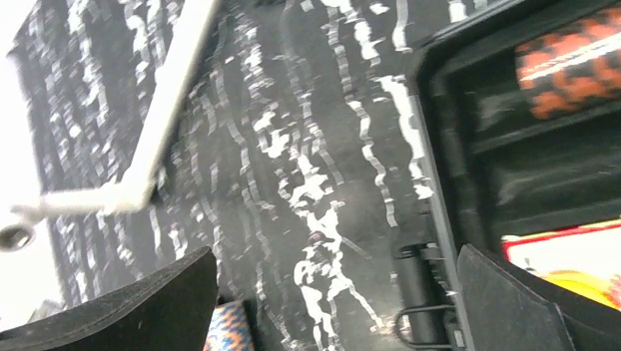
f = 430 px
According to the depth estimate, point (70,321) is 8.4 centimetres from the camera.
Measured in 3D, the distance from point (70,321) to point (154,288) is 2.1 centimetres.
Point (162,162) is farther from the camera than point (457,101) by 26.3 centimetres.
